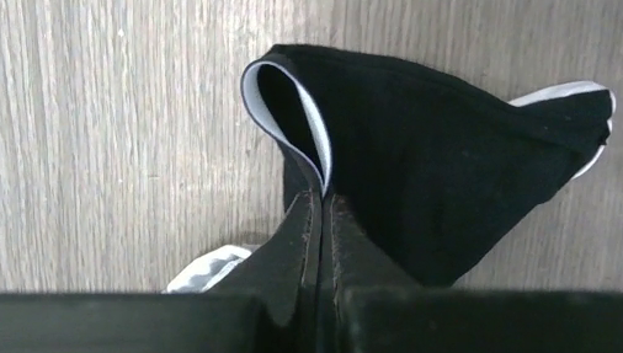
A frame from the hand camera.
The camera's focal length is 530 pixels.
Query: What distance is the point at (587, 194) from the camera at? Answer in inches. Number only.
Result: 7.6
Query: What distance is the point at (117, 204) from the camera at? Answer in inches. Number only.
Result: 8.4
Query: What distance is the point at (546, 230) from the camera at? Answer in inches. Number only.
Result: 7.8
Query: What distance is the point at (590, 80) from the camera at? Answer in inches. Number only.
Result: 7.2
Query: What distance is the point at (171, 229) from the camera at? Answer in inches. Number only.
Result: 8.4
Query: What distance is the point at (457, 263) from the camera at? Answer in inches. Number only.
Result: 7.6
